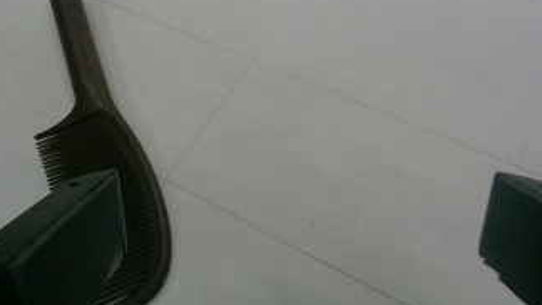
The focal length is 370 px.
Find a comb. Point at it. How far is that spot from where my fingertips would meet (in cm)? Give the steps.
Where the fingertips would meet: pixel (295, 185), depth ≈ 11.2 cm
Comb: pixel (89, 143), depth ≈ 19.5 cm
Ahead = object depth - fingertip depth = 19.5 - 11.2 = 8.3 cm
Right of the fingertips ≈ -10.4 cm
Down from the fingertips ≈ -1.8 cm
Straight-line distance = √(ahead² + right² + down²) = √(8.3² + (-10.4)² + (-1.8)²) = 13.4 cm
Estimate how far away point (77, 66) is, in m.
0.21
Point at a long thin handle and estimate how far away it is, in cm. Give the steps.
Pixel: (91, 89)
Edges: (63, 47), (93, 38)
Apparent span = √((93 - 63)² + (47 - 38)²) = 31 px
Physical span ≈ 1.8 cm
Distance from the camera = focal length · physical span / apparent span = 370 · 1.8 / 31 = 21.5 cm
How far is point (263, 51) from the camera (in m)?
0.23
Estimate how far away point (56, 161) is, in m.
0.19
